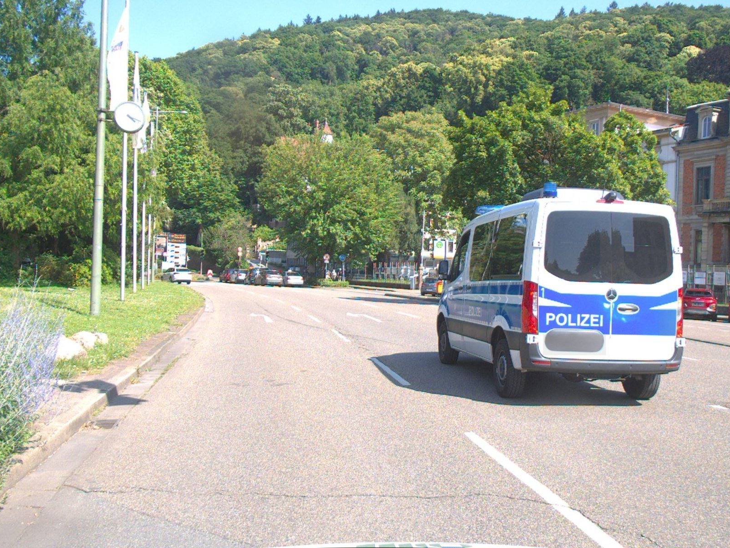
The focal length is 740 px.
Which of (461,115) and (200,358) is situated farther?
(461,115)

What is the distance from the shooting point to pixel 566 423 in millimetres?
7722

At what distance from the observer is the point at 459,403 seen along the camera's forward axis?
27.6ft

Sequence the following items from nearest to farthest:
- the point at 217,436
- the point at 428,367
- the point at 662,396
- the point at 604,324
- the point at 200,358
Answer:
the point at 217,436 < the point at 604,324 < the point at 662,396 < the point at 428,367 < the point at 200,358

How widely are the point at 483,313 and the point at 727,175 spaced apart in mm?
45148

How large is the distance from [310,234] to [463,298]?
6119cm

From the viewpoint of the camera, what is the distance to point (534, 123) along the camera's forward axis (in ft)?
111

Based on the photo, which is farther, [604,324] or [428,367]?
[428,367]

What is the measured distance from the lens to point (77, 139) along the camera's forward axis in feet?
112

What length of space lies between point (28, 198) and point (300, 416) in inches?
1184

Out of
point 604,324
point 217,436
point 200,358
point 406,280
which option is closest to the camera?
point 217,436

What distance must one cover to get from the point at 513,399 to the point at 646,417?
5.01ft

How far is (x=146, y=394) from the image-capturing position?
8902 millimetres

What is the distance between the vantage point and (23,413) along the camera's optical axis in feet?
15.9

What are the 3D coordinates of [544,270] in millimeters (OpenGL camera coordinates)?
(1955, 36, -8013)

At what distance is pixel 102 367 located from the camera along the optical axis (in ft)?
34.0

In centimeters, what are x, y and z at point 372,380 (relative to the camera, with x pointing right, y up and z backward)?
(11, -141, -1023)

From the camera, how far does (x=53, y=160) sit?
32.9 meters

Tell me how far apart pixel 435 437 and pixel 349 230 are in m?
64.9

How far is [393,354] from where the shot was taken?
1322 centimetres

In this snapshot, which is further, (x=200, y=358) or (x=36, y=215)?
(x=36, y=215)

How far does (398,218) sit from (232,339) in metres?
59.5

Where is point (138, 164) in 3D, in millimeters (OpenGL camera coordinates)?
(-11103, 5115, -36329)
